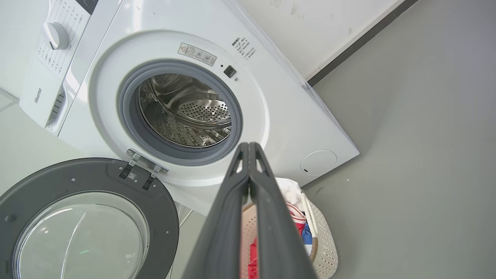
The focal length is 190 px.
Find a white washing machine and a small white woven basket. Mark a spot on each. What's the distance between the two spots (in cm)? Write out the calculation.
White washing machine: at (162, 82), depth ≈ 84.6 cm
Small white woven basket: at (324, 264), depth ≈ 42.0 cm
Gap across the image ≈ 75.8 cm
Depth gap = 84.6 − 42.0 = 42.6 cm
Distance = √(gap across the image² + depth gap²) = √(75.8² + 42.6²) = 87.0 cm
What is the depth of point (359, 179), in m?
0.573
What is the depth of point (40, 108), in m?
0.487
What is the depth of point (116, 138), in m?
0.576
